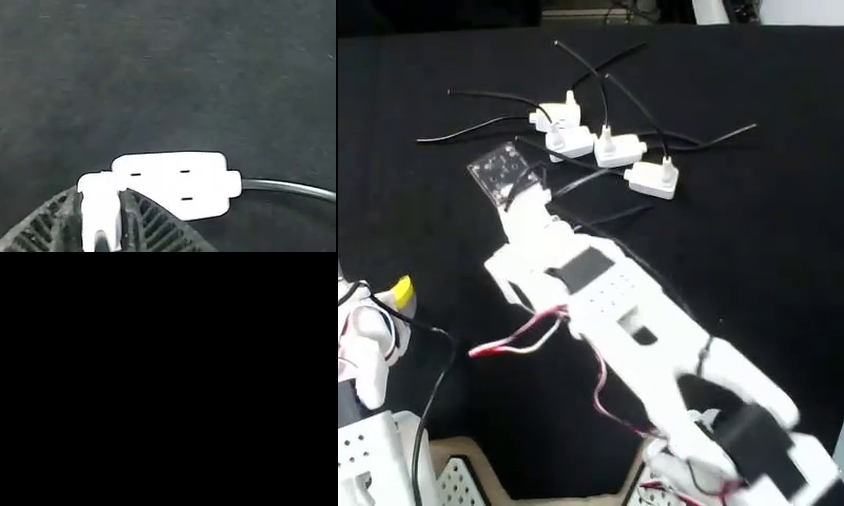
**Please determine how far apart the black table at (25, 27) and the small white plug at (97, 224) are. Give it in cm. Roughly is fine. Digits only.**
14

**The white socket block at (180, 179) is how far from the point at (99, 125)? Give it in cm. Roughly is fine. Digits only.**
5

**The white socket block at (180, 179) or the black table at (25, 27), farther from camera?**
black table

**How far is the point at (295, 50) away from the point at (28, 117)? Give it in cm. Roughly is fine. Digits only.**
14

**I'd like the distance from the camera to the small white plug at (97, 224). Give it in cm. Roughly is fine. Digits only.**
12

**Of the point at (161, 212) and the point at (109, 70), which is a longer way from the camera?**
point at (109, 70)

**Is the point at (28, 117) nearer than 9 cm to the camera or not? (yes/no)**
no

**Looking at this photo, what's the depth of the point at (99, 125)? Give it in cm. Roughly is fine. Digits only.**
21

